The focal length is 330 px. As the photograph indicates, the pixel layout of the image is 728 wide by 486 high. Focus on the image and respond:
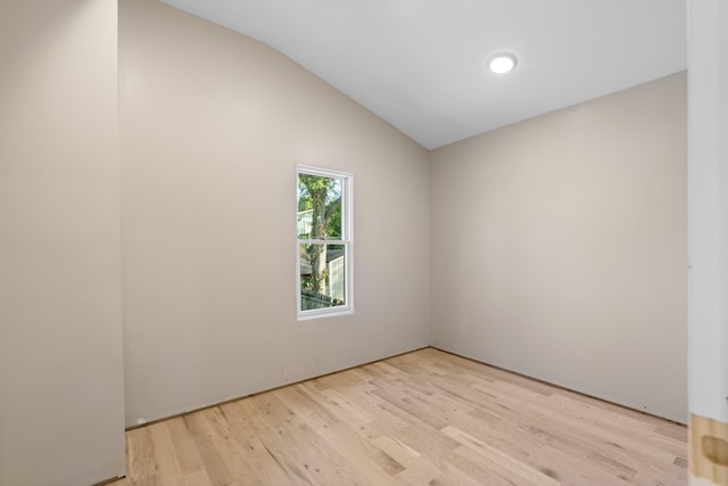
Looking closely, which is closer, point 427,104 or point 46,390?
point 46,390

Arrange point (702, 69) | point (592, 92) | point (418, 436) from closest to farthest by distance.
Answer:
point (702, 69), point (418, 436), point (592, 92)

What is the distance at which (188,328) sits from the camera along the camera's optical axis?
2.48 metres

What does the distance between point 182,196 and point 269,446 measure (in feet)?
6.07

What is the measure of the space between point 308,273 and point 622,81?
10.0 ft

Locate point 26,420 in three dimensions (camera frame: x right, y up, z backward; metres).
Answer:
(-1.65, -0.87, -1.60)

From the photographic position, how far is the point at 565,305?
2.90 m

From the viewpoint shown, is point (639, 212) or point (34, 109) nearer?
point (34, 109)

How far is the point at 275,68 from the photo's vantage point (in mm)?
2932

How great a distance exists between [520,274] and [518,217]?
1.85 feet

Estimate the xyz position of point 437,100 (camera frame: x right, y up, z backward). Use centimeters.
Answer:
(72, 139, -320)

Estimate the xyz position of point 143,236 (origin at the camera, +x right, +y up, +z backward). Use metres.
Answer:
(-1.56, 0.05, -2.31)

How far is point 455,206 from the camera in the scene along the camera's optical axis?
151 inches

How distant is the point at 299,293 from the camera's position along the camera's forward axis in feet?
10.0

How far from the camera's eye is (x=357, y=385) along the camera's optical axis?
3.00 metres

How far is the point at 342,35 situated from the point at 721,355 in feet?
9.74

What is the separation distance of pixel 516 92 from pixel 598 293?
6.02 feet

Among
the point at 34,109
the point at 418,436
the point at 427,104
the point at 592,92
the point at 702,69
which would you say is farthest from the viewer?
the point at 427,104

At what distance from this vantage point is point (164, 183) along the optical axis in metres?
2.38

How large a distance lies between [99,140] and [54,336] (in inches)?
41.6

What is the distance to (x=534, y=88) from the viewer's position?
2752mm

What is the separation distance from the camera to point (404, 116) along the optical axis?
3570 mm
